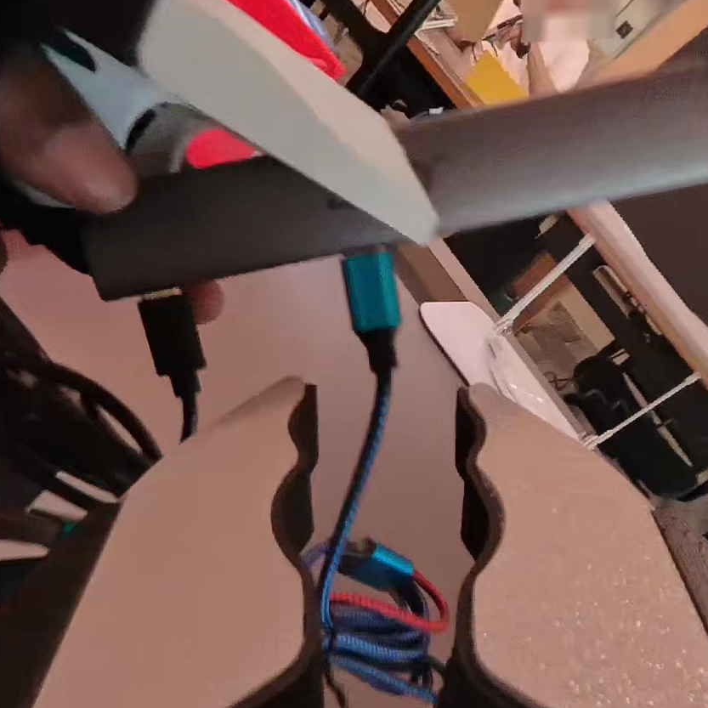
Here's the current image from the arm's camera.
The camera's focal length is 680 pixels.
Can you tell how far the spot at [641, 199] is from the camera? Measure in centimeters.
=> 54.3
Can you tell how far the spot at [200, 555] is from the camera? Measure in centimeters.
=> 8.4
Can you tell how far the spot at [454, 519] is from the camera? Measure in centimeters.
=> 40.7
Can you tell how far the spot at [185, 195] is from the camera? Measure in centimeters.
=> 13.2
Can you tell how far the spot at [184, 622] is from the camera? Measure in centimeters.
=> 7.4
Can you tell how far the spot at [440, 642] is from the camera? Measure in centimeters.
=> 31.9
